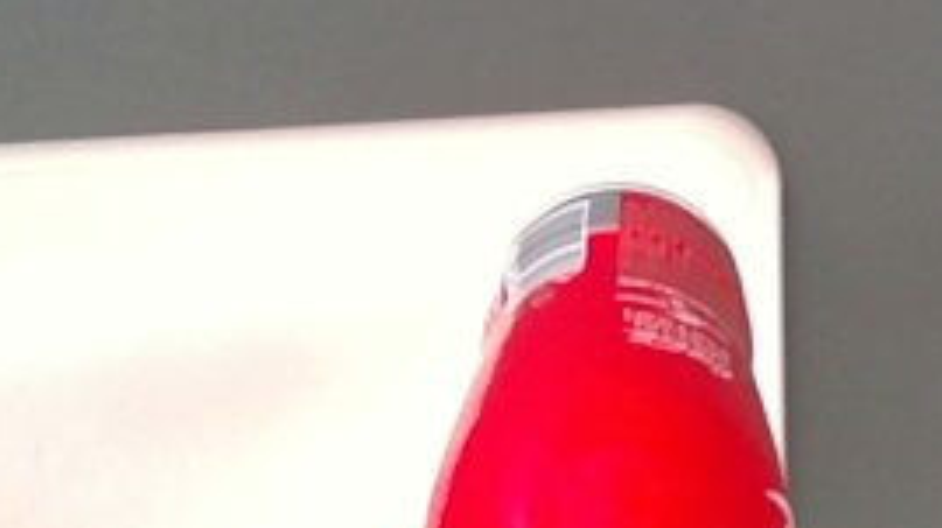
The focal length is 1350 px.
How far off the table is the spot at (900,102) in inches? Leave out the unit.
0.0
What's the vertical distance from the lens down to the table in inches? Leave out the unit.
20.8
